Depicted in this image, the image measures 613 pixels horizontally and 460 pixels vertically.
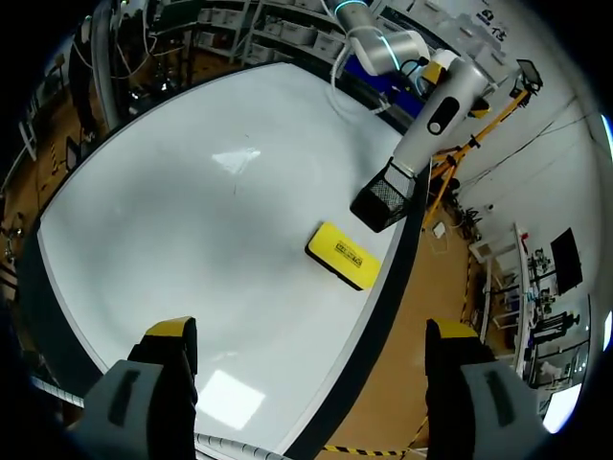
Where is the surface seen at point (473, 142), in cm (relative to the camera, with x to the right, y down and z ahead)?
(136.6, -77.7, 115.6)

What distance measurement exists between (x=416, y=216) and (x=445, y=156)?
186.1cm

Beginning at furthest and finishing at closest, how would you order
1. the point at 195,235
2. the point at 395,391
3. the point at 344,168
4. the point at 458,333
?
the point at 395,391, the point at 344,168, the point at 195,235, the point at 458,333

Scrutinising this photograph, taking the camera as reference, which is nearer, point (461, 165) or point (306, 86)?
point (306, 86)

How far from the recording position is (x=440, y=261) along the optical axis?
5.249ft

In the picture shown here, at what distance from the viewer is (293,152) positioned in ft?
1.155

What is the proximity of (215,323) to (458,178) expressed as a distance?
2.766 metres

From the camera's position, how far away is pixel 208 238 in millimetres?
241

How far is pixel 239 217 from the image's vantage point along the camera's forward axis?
269mm

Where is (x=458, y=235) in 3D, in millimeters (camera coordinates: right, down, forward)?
(1699, 8, 1893)

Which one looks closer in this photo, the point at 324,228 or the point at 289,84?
the point at 324,228

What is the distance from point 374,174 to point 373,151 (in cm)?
8.4

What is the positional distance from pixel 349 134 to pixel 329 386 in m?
0.510

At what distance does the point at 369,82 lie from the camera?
4.446 ft

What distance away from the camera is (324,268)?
0.284 metres

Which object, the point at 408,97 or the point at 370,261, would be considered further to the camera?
the point at 408,97

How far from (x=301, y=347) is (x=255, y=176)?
258mm

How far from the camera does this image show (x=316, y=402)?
0.202 meters

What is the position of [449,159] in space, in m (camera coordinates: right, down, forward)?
(1.149, -0.623, 1.309)

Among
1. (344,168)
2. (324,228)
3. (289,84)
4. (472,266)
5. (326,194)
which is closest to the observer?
(324,228)

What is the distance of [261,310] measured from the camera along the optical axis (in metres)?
0.232

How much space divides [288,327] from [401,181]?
25.7cm

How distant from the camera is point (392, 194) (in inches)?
10.65
